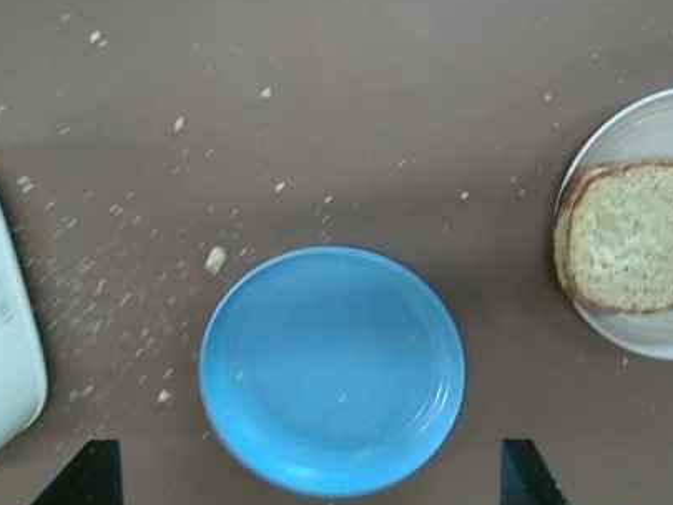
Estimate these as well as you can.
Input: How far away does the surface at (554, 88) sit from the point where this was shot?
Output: 450 mm from the camera.
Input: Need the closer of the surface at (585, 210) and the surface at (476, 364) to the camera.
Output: The surface at (585, 210) is nearer the lens.
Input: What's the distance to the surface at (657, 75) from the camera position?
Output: About 443 mm.
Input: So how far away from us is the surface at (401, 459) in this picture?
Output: Close to 507 mm.
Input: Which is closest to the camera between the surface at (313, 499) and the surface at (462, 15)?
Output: The surface at (462, 15), by the look of it.
